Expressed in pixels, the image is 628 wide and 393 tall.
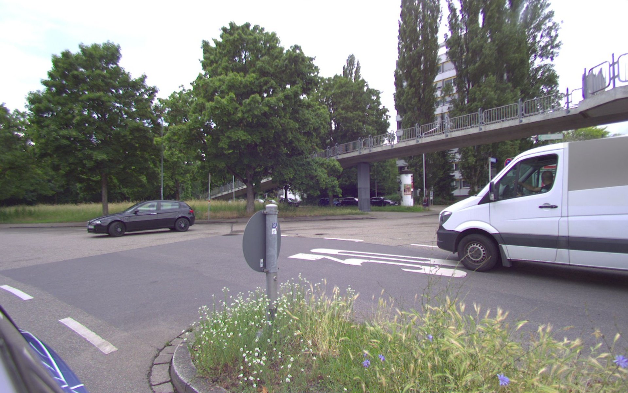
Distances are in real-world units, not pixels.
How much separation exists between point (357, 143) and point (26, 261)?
2996 centimetres

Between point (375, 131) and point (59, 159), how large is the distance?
93.2 ft

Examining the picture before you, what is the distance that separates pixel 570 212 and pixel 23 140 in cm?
3307

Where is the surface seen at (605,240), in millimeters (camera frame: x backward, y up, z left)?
(-4881, -654, -4436)

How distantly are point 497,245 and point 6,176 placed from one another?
39.3 metres

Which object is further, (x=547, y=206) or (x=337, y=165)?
(x=337, y=165)

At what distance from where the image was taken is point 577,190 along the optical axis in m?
5.17

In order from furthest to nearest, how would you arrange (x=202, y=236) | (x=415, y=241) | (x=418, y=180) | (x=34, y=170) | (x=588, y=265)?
(x=418, y=180)
(x=34, y=170)
(x=202, y=236)
(x=415, y=241)
(x=588, y=265)

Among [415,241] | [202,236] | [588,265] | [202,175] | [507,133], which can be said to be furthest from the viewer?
[202,175]

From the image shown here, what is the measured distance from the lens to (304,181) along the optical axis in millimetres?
23895

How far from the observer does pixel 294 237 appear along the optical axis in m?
11.7

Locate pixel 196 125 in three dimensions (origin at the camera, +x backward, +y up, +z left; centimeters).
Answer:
(-1901, 397, 659)

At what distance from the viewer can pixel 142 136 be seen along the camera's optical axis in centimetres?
2188

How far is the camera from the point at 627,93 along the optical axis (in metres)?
9.08

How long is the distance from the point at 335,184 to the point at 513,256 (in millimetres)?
20208

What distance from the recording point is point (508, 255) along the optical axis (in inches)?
234

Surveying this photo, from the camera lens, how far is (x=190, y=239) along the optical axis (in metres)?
11.8

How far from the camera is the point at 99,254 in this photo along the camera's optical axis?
29.1 feet

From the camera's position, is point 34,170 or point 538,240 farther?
point 34,170

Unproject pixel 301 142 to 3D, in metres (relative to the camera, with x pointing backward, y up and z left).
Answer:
(-21.85, 3.44, 0.52)

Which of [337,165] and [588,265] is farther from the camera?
[337,165]

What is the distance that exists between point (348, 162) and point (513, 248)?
25006 mm

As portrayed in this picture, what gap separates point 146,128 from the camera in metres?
25.8
